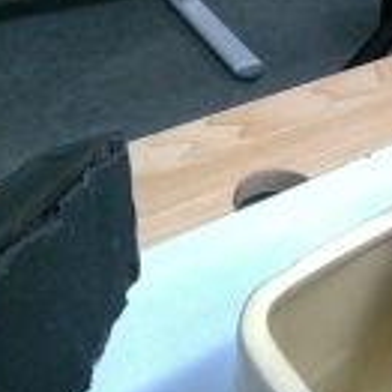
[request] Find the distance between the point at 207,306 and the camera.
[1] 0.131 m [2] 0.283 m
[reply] 2
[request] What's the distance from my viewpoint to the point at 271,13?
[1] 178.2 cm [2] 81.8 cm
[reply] 1
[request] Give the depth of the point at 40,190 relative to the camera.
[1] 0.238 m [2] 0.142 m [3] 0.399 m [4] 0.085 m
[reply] 4
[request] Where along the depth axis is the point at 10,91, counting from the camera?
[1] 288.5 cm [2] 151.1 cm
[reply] 2
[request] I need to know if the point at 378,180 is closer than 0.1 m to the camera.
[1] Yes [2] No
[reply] 2
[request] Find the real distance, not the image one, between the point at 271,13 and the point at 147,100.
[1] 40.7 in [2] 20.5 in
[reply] 2
